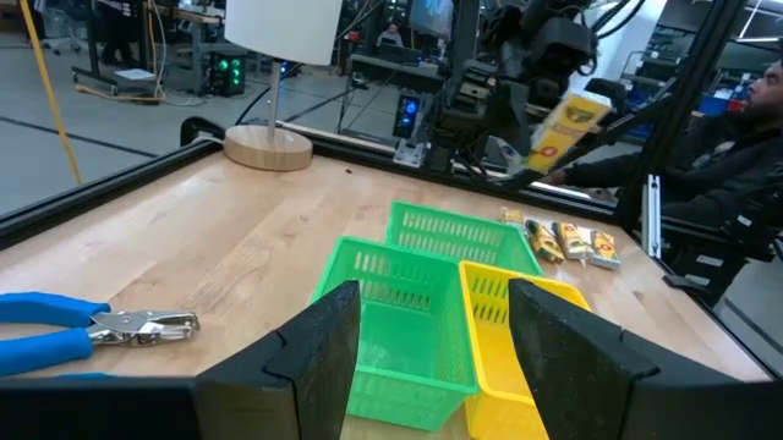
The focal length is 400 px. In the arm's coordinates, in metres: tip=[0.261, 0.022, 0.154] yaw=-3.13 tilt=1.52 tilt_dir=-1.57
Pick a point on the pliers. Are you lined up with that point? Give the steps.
Pliers: at (135, 329)
Going straight down, the gripper lands: below the image
Offset right in the image ≈ -0.164 m
Offset up in the image ≈ 0.125 m
Image right, in the arm's axes = (cos(yaw), sin(yaw)) = (cos(-3.13), sin(-3.13)) = (-1.000, -0.012)
Image up, in the arm's axes = (-sin(yaw), cos(yaw)) = (0.012, -1.000)
Move = offset right * image right + offset up * image up = -0.164 * (-1.000, -0.012) + 0.125 * (0.012, -1.000) = (0.166, -0.123) m
Goal = tip + move = (0.261, 0.022) + (0.166, -0.123) = (0.427, -0.101) m
Length of the move = sqrt(0.166^2 + (-0.123)^2) = 0.207 m
Lined up (within 0.02 m)? 0.207 >= 0.02, so no
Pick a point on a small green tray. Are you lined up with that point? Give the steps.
Small green tray: at (463, 237)
Going straight down, the gripper lands: below the image
Offset right in the image ≈ 0.096 m
Offset up in the image ≈ 0.336 m
Image right, in the arm's axes = (cos(yaw), sin(yaw)) = (cos(-3.13), sin(-3.13)) = (-1.000, -0.012)
Image up, in the arm's axes = (-sin(yaw), cos(yaw)) = (0.012, -1.000)
Move = offset right * image right + offset up * image up = 0.096 * (-1.000, -0.012) + 0.336 * (0.012, -1.000) = (-0.092, -0.337) m
Goal = tip + move = (0.261, 0.022) + (-0.092, -0.337) = (0.169, -0.315) m
Length of the move = sqrt((-0.092)^2 + (-0.337)^2) = 0.349 m
Lined up (within 0.02 m)? 0.349 >= 0.02, so no
